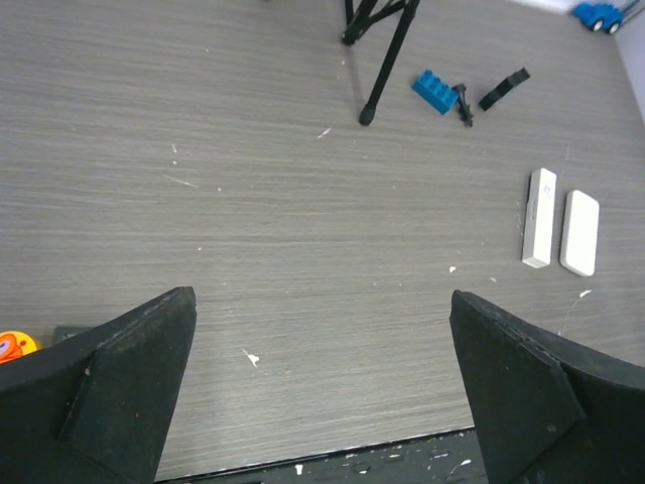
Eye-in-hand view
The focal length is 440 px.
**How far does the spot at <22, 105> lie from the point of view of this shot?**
44.7 centimeters.

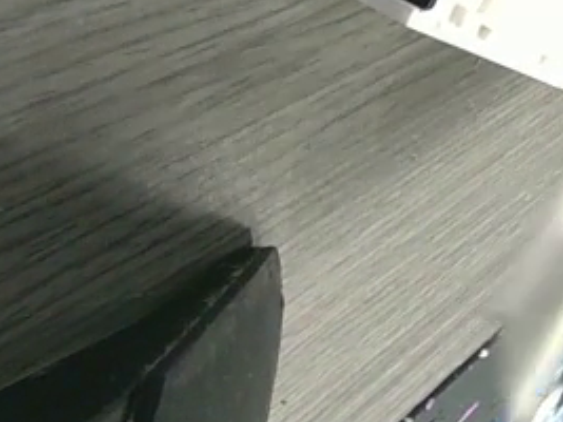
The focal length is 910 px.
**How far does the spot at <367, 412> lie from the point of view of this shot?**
22.9 centimeters.

